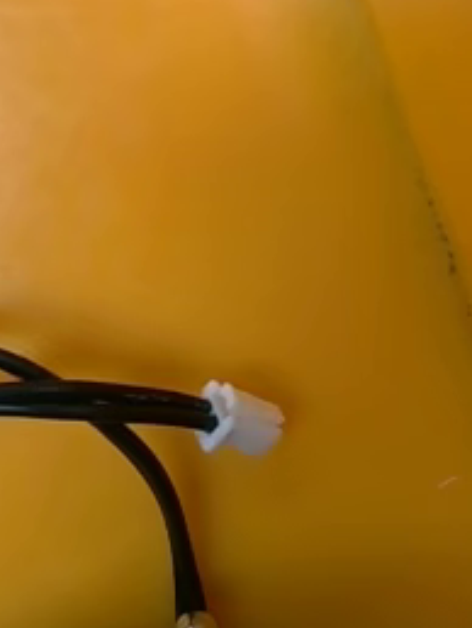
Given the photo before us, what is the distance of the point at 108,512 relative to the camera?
10.3cm

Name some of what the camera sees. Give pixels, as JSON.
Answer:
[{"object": "black cable", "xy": [1, 407]}]

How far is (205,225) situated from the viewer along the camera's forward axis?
0.324 ft

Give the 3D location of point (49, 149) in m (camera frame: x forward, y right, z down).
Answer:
(0.096, -0.019, -0.017)

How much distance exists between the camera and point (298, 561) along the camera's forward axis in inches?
4.17

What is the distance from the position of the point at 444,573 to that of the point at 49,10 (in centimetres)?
7.4

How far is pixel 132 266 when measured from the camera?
99 mm

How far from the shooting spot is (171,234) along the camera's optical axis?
0.10 metres

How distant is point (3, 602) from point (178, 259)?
0.134 feet

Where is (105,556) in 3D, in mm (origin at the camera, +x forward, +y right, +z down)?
(104, -14, 26)

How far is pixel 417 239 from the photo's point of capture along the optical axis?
101 millimetres

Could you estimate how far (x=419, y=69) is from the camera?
0.296ft

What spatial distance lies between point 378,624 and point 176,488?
0.03m

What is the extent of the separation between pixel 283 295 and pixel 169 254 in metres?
0.01

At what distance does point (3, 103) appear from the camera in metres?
0.10
